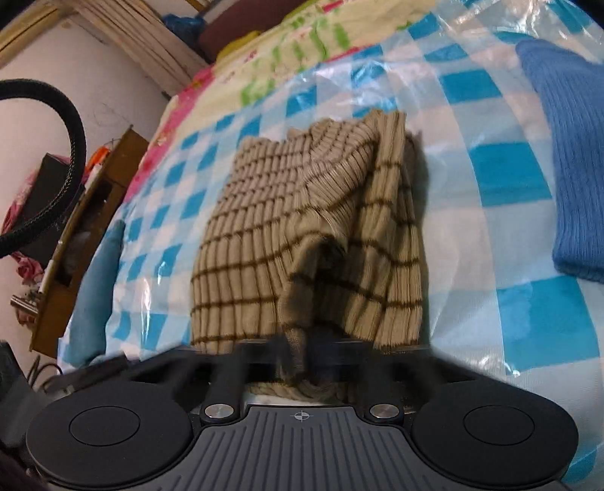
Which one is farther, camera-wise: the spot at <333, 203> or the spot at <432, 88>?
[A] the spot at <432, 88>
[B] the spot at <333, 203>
A
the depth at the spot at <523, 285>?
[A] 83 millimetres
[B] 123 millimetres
B
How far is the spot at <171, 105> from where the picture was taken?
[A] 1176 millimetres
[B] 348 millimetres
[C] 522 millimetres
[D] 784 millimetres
A
